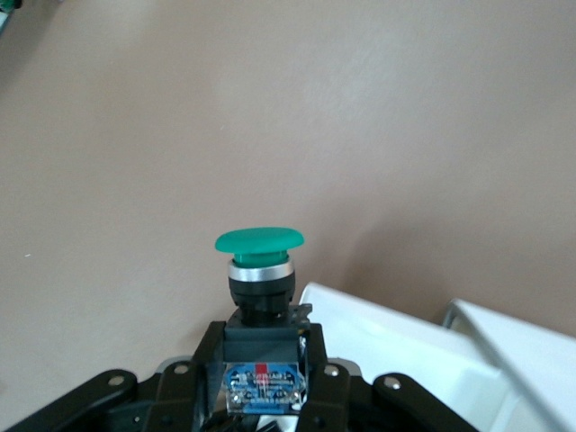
Find the distance between the spot at pixel (494, 322) and the camera.
a: 10 in
b: 14 in
c: 20 in
-> b: 14 in
From the viewpoint of this shot, is the spot at pixel (199, 196) under 40 in away?
a: No
b: Yes
-> b: Yes
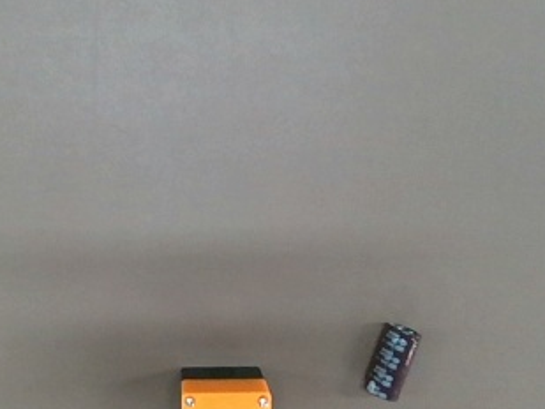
Find the distance between the spot at pixel (365, 133) and the camera.
a: 15 in
b: 59 in
c: 37 in
d: 24 in
-> d: 24 in
From the viewpoint of this shot, is the spot at pixel (260, 367) under 40 in away?
a: No
b: Yes
-> b: Yes
